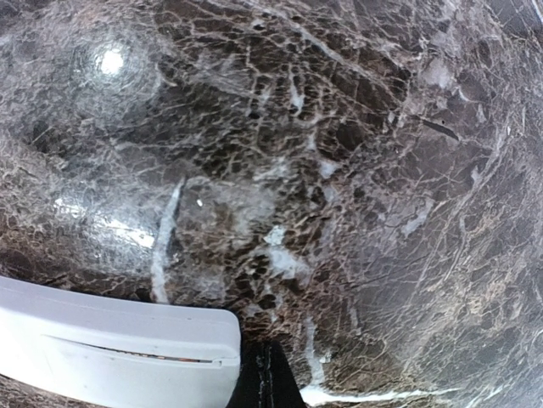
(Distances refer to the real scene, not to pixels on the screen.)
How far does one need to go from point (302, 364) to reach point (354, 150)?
0.260ft

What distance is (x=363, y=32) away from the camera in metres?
0.073

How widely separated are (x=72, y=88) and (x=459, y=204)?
13.4cm

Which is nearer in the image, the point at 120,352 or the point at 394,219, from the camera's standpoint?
the point at 120,352

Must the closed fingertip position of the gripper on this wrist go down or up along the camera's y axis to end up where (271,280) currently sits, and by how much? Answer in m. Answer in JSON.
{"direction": "up", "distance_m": 0.029}

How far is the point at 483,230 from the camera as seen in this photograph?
0.310 ft

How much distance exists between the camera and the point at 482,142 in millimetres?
85

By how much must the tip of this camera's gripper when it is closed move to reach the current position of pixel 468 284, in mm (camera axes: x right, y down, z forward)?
(88, -18, 6)

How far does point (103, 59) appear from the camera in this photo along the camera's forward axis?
6.7 centimetres

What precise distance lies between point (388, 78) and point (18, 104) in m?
0.117

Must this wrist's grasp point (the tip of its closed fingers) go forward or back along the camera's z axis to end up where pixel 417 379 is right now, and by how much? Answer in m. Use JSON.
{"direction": "forward", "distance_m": 0.018}

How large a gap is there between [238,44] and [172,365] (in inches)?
3.50

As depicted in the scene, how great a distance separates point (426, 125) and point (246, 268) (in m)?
0.073

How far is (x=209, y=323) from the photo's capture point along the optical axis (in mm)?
78

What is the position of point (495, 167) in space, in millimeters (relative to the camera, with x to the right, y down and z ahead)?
(91, -14, 89)

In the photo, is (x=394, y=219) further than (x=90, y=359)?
Yes

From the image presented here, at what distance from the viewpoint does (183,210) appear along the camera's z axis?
0.263 ft

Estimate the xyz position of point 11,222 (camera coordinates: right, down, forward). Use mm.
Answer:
(-87, 6, 74)

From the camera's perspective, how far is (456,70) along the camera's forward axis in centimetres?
7.8

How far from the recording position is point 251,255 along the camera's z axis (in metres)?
0.086

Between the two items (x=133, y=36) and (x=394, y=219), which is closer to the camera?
(x=133, y=36)

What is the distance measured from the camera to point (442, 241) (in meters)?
0.093

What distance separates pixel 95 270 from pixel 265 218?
0.057 meters

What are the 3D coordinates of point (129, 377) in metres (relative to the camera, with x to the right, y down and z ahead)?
(-0.039, 0.050, 0.068)

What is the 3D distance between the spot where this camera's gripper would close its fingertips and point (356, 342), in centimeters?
3.6
